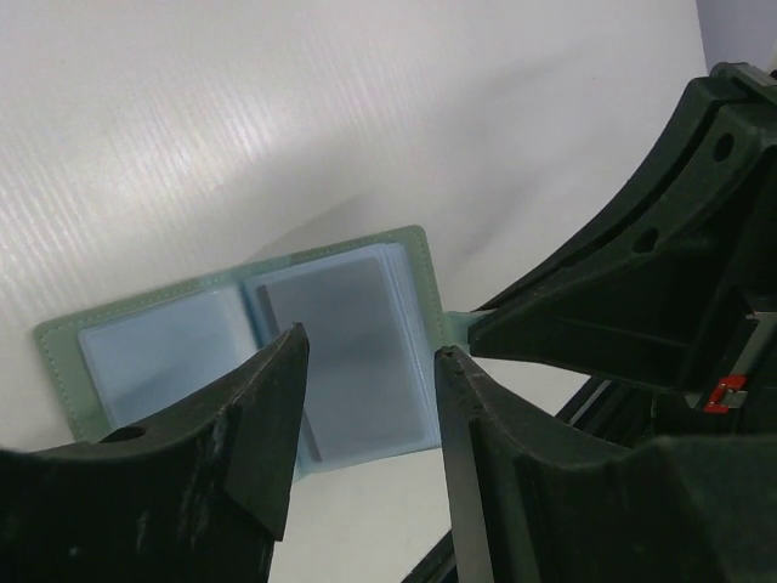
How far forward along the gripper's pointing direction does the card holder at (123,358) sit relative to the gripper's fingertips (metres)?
Around 0.014m.

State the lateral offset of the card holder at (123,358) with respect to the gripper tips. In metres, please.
Left: 0.094m.

